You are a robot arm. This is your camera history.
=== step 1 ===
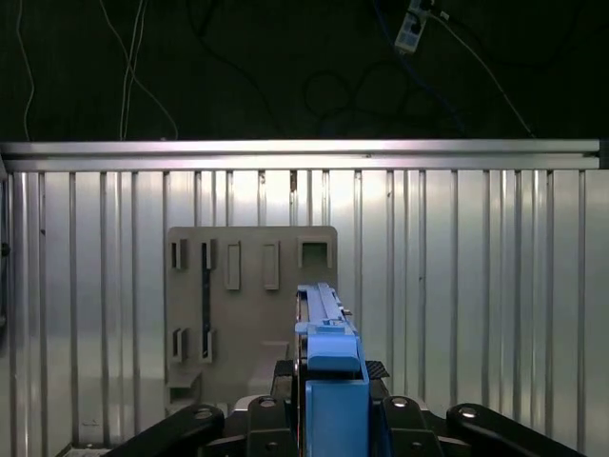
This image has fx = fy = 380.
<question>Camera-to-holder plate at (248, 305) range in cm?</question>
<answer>roughly 46.2 cm</answer>
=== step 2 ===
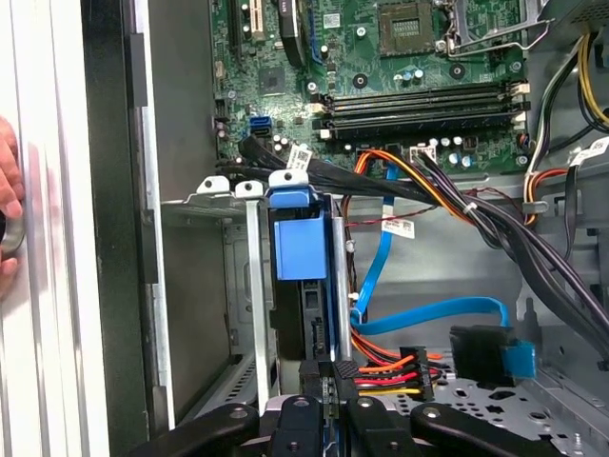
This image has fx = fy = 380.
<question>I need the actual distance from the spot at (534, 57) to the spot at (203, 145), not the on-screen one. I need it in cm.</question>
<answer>roughly 26.8 cm</answer>
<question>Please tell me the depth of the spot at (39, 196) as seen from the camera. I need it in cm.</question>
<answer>roughly 35.4 cm</answer>
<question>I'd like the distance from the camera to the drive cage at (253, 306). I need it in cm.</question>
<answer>roughly 17.1 cm</answer>
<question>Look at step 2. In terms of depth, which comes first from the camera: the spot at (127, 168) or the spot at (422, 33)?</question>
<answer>the spot at (127, 168)</answer>
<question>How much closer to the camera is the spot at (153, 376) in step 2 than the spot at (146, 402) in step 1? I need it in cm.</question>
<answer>31.3 cm</answer>
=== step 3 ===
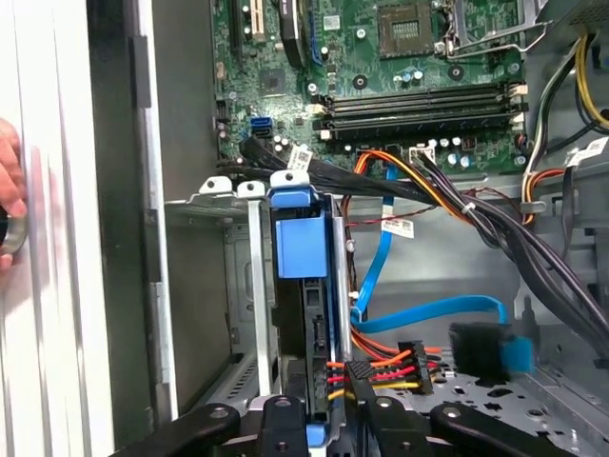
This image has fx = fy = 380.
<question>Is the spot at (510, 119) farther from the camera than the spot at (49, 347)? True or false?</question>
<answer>false</answer>
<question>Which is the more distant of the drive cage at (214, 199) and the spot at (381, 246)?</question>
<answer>the spot at (381, 246)</answer>
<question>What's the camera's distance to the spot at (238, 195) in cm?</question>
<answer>roughly 17.2 cm</answer>
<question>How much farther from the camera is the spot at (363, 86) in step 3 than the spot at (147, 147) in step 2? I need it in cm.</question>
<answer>14.2 cm</answer>
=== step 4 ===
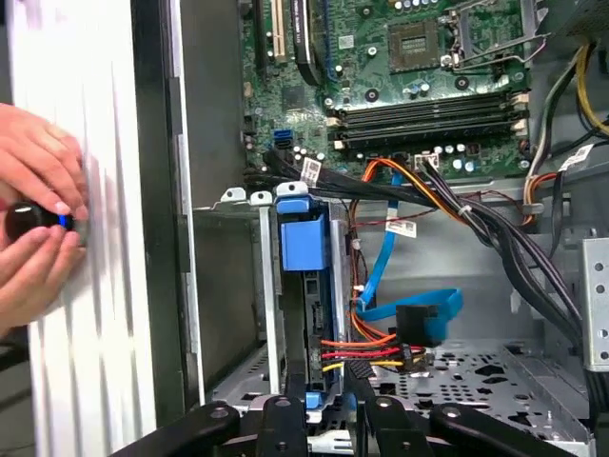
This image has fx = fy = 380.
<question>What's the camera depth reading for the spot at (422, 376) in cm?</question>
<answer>roughly 28.3 cm</answer>
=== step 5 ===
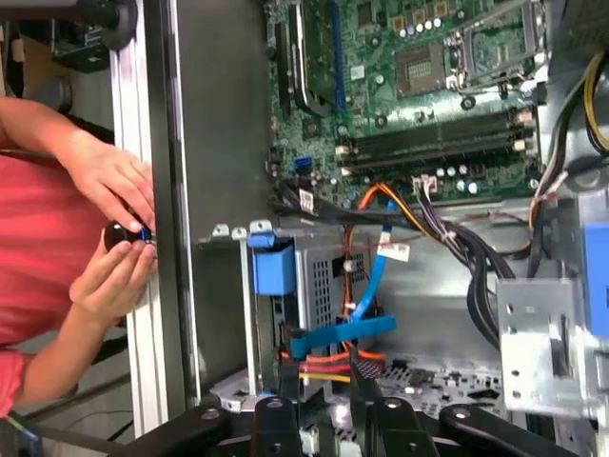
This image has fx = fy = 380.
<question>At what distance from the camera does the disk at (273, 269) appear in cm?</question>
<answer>roughly 24.6 cm</answer>
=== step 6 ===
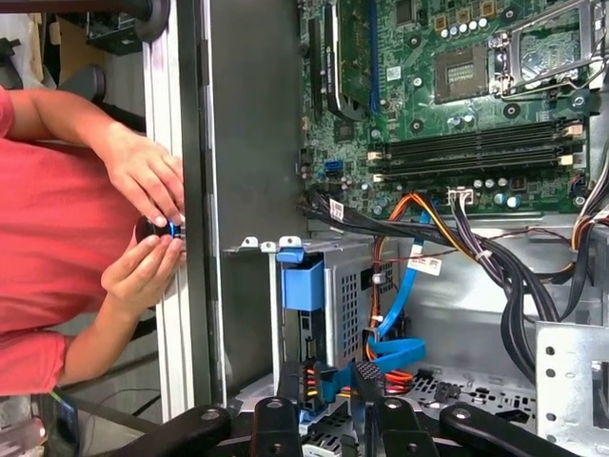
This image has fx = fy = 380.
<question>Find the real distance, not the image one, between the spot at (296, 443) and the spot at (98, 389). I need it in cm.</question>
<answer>roughly 147.6 cm</answer>
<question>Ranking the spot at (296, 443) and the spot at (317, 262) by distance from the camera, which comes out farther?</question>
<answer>the spot at (317, 262)</answer>
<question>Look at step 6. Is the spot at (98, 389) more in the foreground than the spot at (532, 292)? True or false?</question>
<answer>false</answer>
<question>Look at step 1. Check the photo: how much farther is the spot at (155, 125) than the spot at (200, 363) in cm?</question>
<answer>roughly 83.9 cm</answer>
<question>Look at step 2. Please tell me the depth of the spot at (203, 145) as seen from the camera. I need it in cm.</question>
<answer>roughly 27.3 cm</answer>
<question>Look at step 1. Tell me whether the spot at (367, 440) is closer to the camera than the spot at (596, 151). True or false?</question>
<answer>true</answer>
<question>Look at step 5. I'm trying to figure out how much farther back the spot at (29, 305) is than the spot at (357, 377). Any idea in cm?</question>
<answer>roughly 48.4 cm</answer>
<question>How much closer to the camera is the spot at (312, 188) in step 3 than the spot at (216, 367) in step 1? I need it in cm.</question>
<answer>29.7 cm</answer>
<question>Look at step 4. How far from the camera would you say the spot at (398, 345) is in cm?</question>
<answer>roughly 20.6 cm</answer>
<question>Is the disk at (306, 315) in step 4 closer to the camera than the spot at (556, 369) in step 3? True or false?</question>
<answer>true</answer>
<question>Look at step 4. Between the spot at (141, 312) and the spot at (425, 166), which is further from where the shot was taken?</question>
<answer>the spot at (141, 312)</answer>
